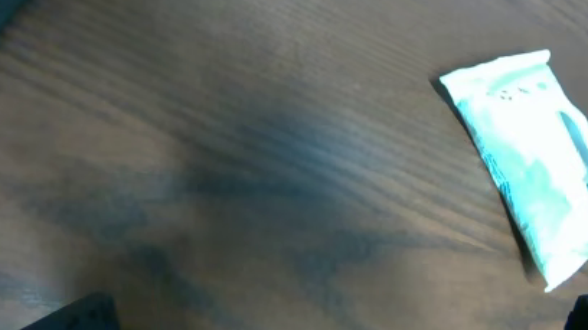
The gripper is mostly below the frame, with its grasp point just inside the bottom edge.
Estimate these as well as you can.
How far must you still advance to be level with the white wipes pack at <542, 154>?
A: 7.0 cm
B: 14.9 cm
C: 3.3 cm
-> B: 14.9 cm
Is the white wipes pack at <542, 154> rightward of where the gripper currently is?
A: Yes
B: No
-> A: Yes
